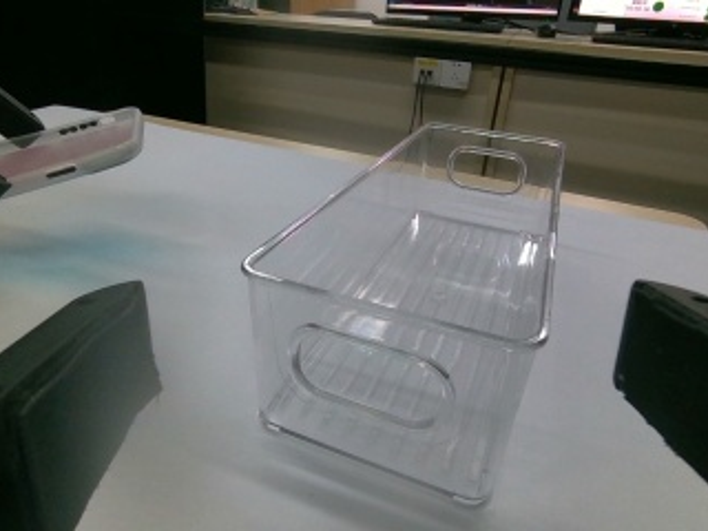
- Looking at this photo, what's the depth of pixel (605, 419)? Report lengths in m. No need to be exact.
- 0.21 m
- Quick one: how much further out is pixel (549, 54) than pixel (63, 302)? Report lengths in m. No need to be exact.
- 0.76 m
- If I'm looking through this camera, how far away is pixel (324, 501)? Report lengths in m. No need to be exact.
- 0.17 m
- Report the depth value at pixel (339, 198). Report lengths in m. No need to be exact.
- 0.23 m
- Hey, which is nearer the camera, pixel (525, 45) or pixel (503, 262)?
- pixel (503, 262)
